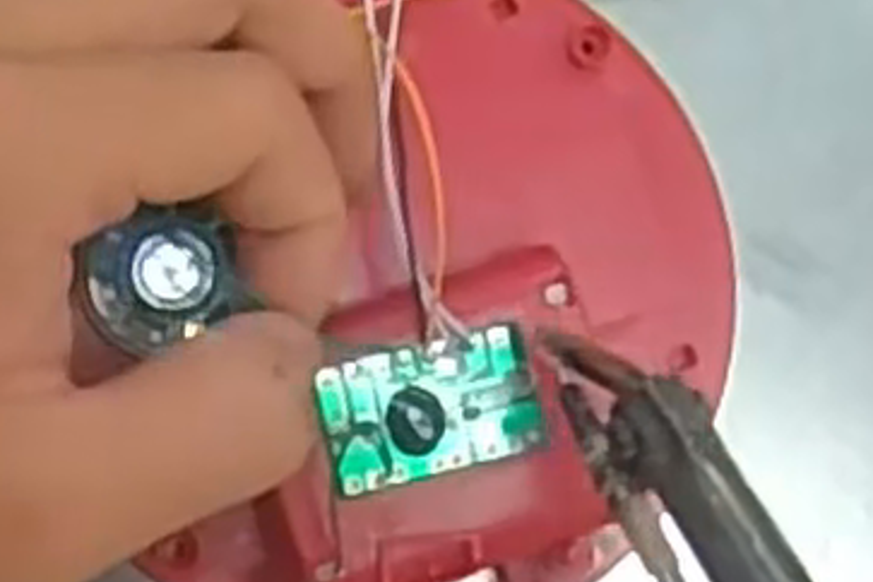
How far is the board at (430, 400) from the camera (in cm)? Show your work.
Edge pixels: (320, 432), (538, 382)
Real span ≈ 3.6 cm
Apparent span = sqrt((538 - 320)^2 + (432 - 382)^2) = 224 px
Focal length ≈ 1710 px
Distance from the camera = focal length * real span / apparent span = 1710 * 3.6 / 224 = 27.5 cm
